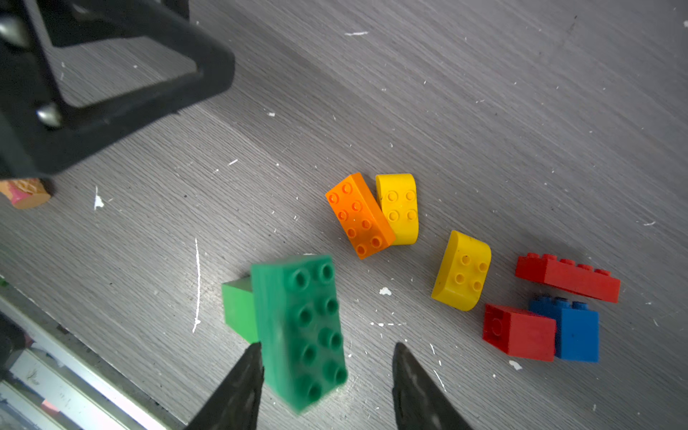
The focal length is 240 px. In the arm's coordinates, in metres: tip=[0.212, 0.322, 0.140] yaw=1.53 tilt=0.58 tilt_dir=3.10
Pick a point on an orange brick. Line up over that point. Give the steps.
Orange brick: pixel (371, 236)
Spot straight below the gripper: (333, 351)
Error right in the image ≈ 0.031 m
Error up in the image ≈ 0.048 m
Image right, in the arm's axes = (cos(yaw), sin(yaw)) = (cos(1.53), sin(1.53)) = (0.041, 0.999)
Image up, in the arm's axes = (-sin(yaw), cos(yaw)) = (-0.999, 0.041)
Move = error right × image right + error up × image up = 0.031 × (0.041, 0.999) + 0.048 × (-0.999, 0.041) = (-0.047, 0.033) m
Goal = tip + move = (0.212, 0.322) + (-0.047, 0.033) = (0.165, 0.355) m
Length of the move = √((-0.047)² + 0.033²) = 0.057 m
Already lined up (within 0.02 m)? 0.057 ≥ 0.02, so no
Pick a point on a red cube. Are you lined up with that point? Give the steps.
Red cube: pixel (517, 330)
Spot straight below the gripper: (333, 351)
Error right in the image ≈ 0.149 m
Error up in the image ≈ -0.021 m (measured parallel to the ground, though from here the point appears above the landing spot)
Image right, in the arm's axes = (cos(yaw), sin(yaw)) = (cos(1.53), sin(1.53)) = (0.041, 0.999)
Image up, in the arm's axes = (-sin(yaw), cos(yaw)) = (-0.999, 0.041)
Move = error right × image right + error up × image up = 0.149 × (0.041, 0.999) + (-0.021) × (-0.999, 0.041) = (0.027, 0.148) m
Goal = tip + move = (0.212, 0.322) + (0.027, 0.148) = (0.239, 0.470) m
Length of the move = √(0.027² + 0.148²) = 0.150 m
Lined up (within 0.02 m)? 0.150 ≥ 0.02, so no
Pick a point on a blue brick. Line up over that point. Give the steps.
Blue brick: pixel (577, 341)
Spot straight below the gripper: (333, 351)
Error right in the image ≈ 0.197 m
Error up in the image ≈ -0.028 m (measured parallel to the ground, though from here the point appears above the landing spot)
Image right, in the arm's axes = (cos(yaw), sin(yaw)) = (cos(1.53), sin(1.53)) = (0.041, 0.999)
Image up, in the arm's axes = (-sin(yaw), cos(yaw)) = (-0.999, 0.041)
Move = error right × image right + error up × image up = 0.197 × (0.041, 0.999) + (-0.028) × (-0.999, 0.041) = (0.036, 0.196) m
Goal = tip + move = (0.212, 0.322) + (0.036, 0.196) = (0.248, 0.518) m
Length of the move = √(0.036² + 0.196²) = 0.199 m
Already lined up (within 0.02 m)? 0.199 ≥ 0.02, so no
